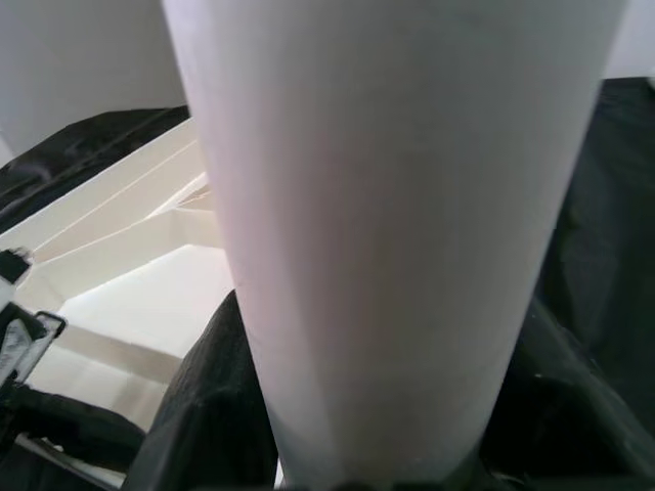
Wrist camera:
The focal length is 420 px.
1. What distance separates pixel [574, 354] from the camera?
6.1 centimeters
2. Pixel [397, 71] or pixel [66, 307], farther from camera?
Pixel [66, 307]
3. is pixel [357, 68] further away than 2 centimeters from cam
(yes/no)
Yes
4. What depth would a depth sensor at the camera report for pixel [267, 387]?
6.0 centimeters
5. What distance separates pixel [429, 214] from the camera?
4.6 centimeters
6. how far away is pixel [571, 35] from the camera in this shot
4.0 centimeters
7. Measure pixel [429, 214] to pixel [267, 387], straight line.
3.4 centimeters
